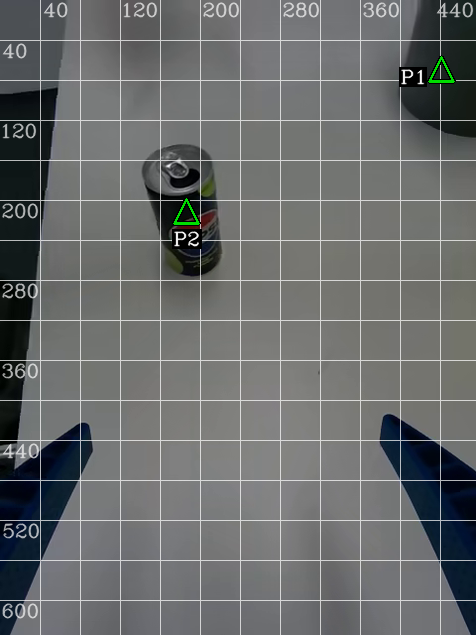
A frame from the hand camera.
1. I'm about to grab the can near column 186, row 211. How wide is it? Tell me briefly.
Probably around 0.047 metres.
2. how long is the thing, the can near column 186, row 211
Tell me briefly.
Somewhere around 0.109 metres.
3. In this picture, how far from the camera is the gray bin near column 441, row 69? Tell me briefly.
Around 0.407 metres.
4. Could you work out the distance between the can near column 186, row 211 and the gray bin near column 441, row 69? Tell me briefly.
Straight line: 0.339 metres.
